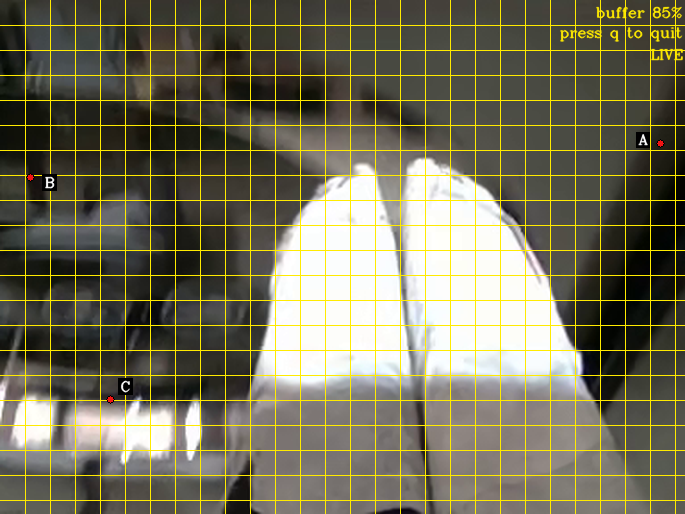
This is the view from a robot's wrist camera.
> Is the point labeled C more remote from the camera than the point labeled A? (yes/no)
yes
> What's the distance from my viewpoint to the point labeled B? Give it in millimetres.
621
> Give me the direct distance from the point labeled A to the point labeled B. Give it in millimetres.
330
